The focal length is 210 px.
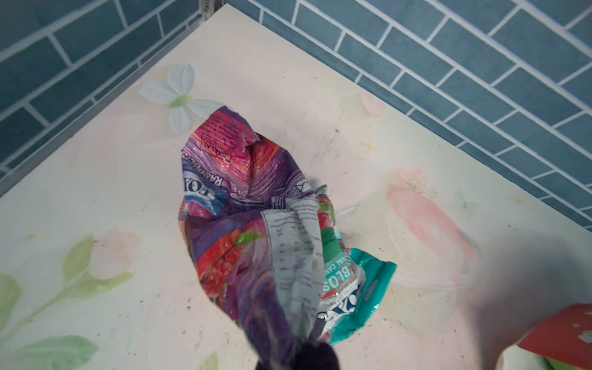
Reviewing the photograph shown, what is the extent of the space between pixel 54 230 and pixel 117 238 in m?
0.05

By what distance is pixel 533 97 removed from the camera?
0.32m

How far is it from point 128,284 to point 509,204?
23.70 inches

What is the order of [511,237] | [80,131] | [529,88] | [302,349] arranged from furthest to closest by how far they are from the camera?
[511,237] > [529,88] > [80,131] > [302,349]

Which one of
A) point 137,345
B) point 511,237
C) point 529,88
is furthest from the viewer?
point 511,237

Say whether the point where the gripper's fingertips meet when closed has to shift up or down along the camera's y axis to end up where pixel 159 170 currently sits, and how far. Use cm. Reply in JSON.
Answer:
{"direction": "up", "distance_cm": 8.6}

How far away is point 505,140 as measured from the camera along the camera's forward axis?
0.38 m

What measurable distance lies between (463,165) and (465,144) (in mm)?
61

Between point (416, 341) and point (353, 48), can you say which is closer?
point (416, 341)

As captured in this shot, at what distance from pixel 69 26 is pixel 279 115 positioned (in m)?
0.25

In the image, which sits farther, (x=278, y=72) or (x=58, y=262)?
(x=278, y=72)

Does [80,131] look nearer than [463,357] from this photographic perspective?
Yes

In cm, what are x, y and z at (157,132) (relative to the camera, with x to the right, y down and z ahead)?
(-16.2, -8.1, 25.7)

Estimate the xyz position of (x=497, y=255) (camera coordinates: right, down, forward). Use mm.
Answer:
(342, 79, 337)

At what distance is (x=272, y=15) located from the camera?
38.5cm

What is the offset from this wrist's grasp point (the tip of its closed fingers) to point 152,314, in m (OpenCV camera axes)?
(-0.127, 0.047, 0.101)

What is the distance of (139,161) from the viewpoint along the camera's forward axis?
0.787ft

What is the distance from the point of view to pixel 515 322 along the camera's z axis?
301 mm

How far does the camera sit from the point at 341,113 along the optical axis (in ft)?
1.15

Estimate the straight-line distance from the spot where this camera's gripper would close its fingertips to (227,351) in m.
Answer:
0.15

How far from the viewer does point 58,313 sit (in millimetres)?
179

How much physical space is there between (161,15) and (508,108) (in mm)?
585

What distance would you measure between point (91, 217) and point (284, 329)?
0.24 metres

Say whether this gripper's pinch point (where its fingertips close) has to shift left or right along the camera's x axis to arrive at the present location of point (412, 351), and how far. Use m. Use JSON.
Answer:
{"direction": "right", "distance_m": 0.150}

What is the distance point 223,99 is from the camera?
0.30 m

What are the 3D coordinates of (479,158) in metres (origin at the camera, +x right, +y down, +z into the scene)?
(0.396, -0.085, 0.428)

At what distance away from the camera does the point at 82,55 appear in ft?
0.84
